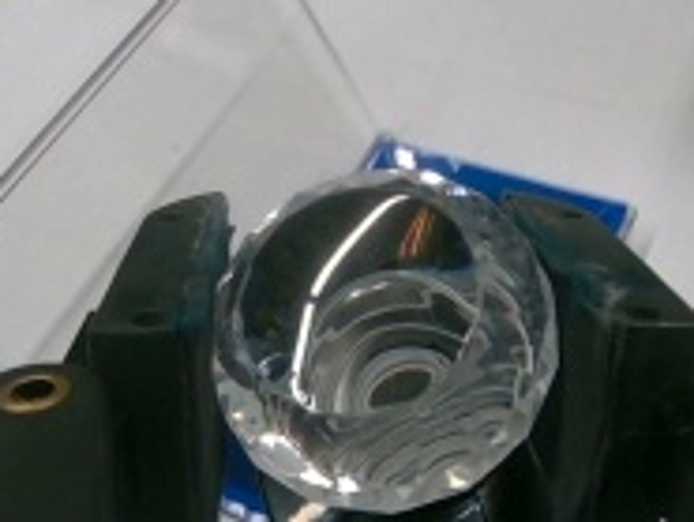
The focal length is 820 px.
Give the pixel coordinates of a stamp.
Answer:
[388,347]

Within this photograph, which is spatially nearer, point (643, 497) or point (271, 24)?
point (643, 497)

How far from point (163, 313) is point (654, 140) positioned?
237 millimetres

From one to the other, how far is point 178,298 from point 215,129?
0.158 meters

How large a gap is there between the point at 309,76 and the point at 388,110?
48 millimetres

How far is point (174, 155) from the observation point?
0.224 meters

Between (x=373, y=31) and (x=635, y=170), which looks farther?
(x=373, y=31)

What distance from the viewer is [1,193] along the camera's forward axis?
0.594 ft

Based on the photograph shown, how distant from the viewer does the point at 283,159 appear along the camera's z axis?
26.6cm

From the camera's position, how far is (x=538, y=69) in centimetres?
30.9

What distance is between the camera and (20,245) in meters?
0.187

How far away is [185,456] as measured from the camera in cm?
8.1

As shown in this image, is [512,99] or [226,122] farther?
[512,99]

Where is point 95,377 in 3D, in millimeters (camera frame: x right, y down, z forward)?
(-25, 12, 79)

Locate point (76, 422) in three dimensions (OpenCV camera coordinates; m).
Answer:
(-0.024, 0.015, 0.072)

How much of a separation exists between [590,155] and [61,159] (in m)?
0.174

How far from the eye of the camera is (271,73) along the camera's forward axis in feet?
0.826

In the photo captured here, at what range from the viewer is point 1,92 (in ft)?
1.151
